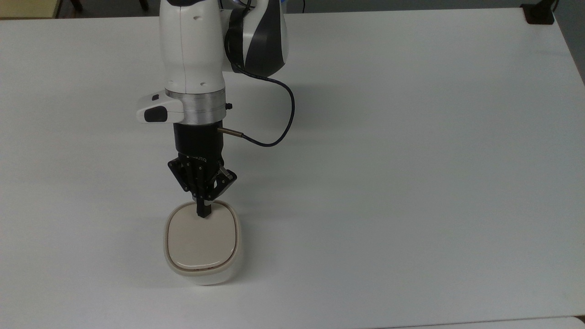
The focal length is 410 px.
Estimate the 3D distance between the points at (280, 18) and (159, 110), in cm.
22.9
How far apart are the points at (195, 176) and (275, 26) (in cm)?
26.9
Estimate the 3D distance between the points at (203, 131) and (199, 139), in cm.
1.4
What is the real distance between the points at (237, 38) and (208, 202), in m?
0.270
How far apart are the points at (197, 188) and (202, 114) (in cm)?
14.9
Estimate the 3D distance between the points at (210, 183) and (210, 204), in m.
0.044
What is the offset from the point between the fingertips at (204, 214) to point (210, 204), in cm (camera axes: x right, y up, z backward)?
1.4, 1.9, 1.4
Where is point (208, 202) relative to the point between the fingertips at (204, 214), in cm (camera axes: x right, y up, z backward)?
1.2, 2.3, 2.2
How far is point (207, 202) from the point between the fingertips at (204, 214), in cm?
3.5
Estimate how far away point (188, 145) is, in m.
0.610
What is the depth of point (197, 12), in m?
0.526
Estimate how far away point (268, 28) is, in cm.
60.5
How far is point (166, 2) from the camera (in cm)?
53.0
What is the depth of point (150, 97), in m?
0.597
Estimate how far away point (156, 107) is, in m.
0.572
